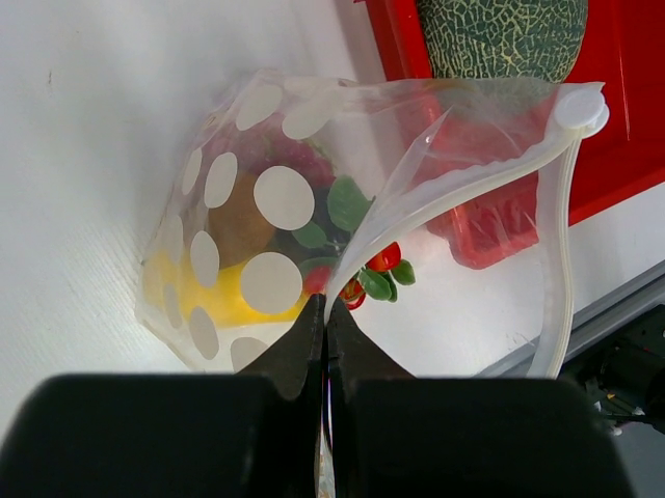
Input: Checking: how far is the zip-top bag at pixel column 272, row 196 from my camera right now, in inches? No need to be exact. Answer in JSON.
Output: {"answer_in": 8}
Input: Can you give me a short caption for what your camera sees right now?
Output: A gripper reaches toward a clear bag with white dots that holds colorful produce-like items, next to a red bin on a white surface.
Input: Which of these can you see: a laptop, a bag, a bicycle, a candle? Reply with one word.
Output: Bag
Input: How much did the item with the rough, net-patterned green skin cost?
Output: I can't tell its price from the photo, as no price is visible.
